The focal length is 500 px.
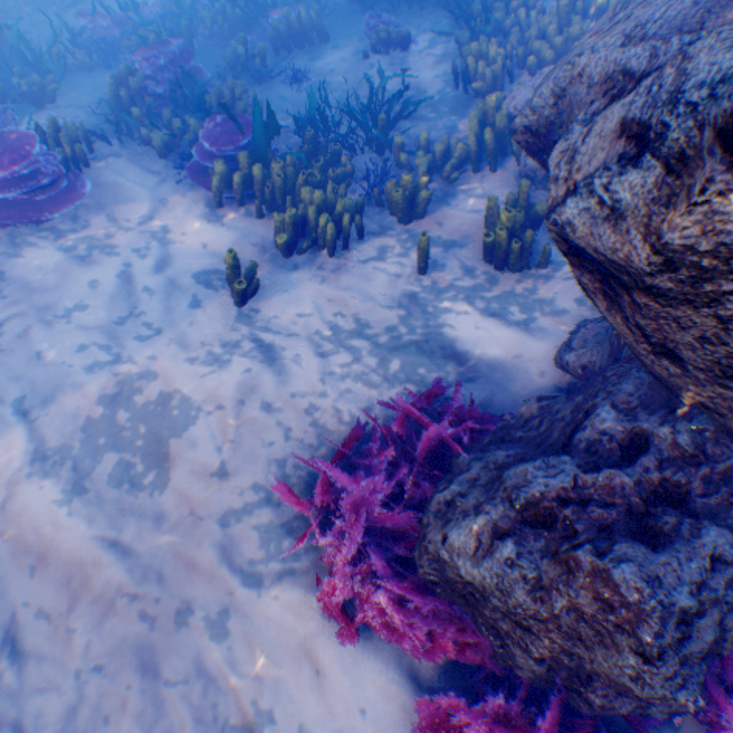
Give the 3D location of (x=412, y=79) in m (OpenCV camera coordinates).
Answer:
(0.82, -5.18, 8.60)

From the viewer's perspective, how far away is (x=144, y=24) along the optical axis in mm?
10320

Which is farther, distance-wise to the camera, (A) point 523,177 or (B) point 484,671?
(A) point 523,177

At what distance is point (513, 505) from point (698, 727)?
6.28 ft

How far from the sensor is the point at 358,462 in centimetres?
424

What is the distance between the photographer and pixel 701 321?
8.62 ft

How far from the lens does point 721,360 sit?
2.69 meters

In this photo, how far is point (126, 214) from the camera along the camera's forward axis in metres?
6.52

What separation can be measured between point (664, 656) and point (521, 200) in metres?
4.69

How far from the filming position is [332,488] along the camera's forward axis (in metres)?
4.14

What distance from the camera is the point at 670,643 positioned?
8.70 ft

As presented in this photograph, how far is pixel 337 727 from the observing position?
11.9 feet

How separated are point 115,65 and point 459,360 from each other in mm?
10207

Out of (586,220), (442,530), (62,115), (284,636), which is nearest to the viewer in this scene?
(586,220)

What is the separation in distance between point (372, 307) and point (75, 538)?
11.9 ft

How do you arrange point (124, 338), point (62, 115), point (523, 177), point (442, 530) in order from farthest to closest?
point (62, 115) → point (523, 177) → point (124, 338) → point (442, 530)

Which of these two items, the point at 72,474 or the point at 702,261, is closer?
the point at 702,261

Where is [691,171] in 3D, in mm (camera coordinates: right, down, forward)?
(1546, -946, 2429)

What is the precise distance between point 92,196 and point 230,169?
2084 mm

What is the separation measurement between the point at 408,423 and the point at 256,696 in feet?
7.92

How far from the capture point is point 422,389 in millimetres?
4981

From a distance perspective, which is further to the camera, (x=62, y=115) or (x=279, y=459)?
(x=62, y=115)

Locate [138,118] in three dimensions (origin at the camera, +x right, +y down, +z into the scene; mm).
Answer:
(-3599, -3920, 7253)
